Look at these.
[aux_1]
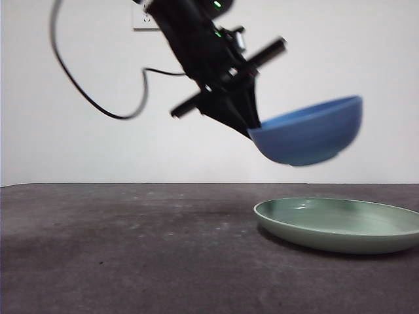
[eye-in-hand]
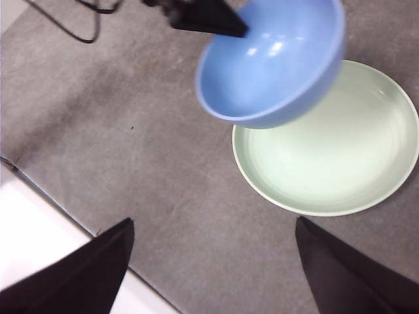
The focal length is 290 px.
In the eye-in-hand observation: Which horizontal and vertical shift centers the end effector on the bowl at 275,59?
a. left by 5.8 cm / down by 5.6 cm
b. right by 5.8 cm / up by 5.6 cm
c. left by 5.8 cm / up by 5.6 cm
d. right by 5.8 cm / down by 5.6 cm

b

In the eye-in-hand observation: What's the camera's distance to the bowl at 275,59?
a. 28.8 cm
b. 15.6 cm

a

